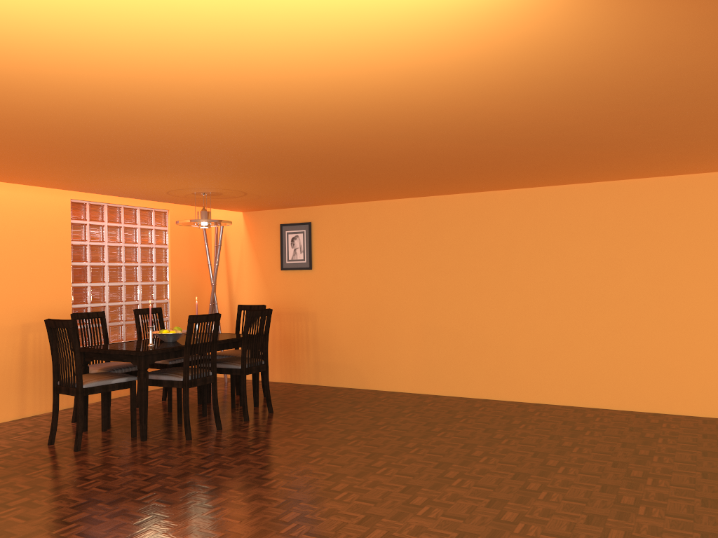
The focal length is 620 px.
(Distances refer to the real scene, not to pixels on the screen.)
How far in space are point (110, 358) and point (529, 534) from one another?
290cm

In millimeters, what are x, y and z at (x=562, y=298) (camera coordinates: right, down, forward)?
(1583, 226, 4832)

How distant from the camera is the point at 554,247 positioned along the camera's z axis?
16.0 feet

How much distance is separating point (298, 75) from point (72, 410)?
3.97 metres

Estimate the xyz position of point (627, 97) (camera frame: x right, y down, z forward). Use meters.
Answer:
(1.05, -0.67, 2.43)

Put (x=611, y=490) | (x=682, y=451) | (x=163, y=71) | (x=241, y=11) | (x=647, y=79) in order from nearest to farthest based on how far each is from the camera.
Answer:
(x=241, y=11)
(x=163, y=71)
(x=647, y=79)
(x=611, y=490)
(x=682, y=451)

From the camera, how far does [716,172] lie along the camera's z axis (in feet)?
14.2

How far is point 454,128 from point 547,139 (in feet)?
1.95

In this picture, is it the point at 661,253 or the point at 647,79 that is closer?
the point at 647,79

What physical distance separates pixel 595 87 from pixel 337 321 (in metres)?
3.86

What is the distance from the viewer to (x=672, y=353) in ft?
14.6

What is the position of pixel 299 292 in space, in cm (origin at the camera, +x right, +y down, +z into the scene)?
(-58, 23, 604)

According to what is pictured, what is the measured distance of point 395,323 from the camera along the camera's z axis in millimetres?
5535

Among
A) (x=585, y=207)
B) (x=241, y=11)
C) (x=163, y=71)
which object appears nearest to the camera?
(x=241, y=11)

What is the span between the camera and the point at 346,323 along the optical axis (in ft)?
19.0

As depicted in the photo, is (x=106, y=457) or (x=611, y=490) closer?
(x=611, y=490)

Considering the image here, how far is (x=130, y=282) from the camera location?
18.5 feet

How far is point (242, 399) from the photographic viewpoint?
4.51m

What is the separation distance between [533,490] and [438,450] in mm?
787

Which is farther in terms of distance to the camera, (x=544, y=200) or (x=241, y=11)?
(x=544, y=200)

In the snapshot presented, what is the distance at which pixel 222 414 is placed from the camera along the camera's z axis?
4735mm

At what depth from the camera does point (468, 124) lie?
9.27 ft

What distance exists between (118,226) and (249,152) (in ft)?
8.88
